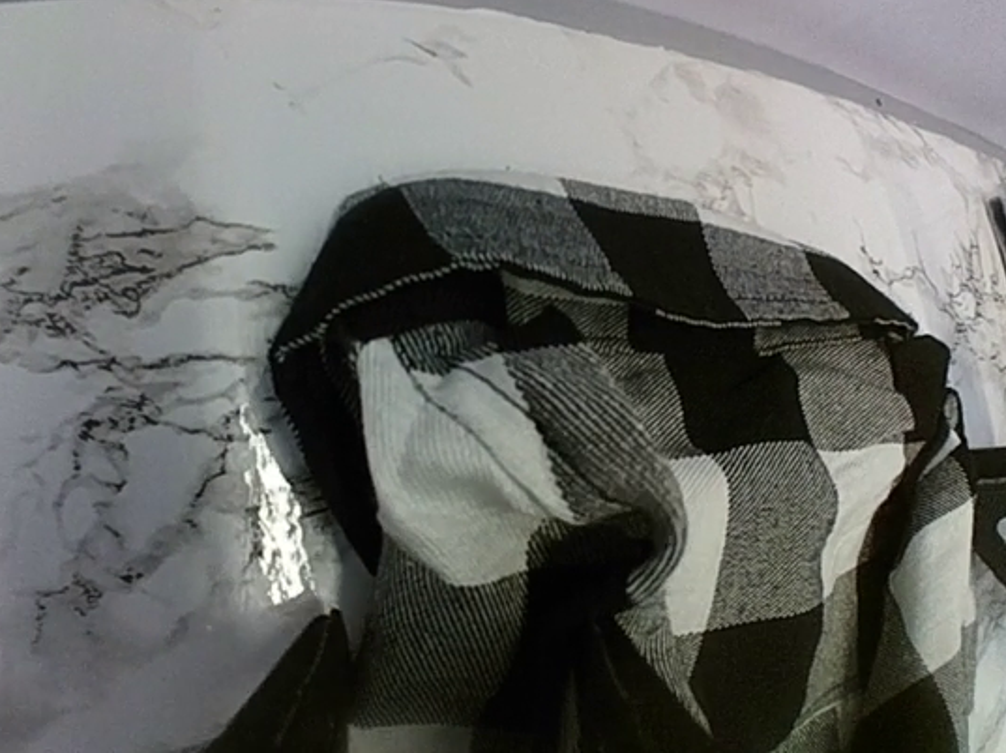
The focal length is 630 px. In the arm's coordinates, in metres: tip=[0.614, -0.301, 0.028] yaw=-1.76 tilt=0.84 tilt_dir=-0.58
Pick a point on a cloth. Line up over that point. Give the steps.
Cloth: pixel (634, 448)
Spot straight below the gripper: (461, 644)
Gap right in the picture ~ 0.021 m
Gap up in the picture ~ 0.030 m
Picture right, in the arm's axes = (cos(yaw), sin(yaw)) = (cos(-1.76), sin(-1.76)) = (-0.188, -0.982)
Picture up, in the arm's axes = (-sin(yaw), cos(yaw)) = (0.982, -0.188)
Move = gap right * picture right + gap up * picture up = 0.021 * (-0.188, -0.982) + 0.030 * (0.982, -0.188) = (0.026, -0.026) m
New position = tip + move = (0.614, -0.301) + (0.026, -0.026) = (0.640, -0.327) m
Length of the move = sqrt(0.026**2 + (-0.026)**2) = 0.037 m
Lined up already (within 0.02 m)? 0.037 >= 0.02, so no
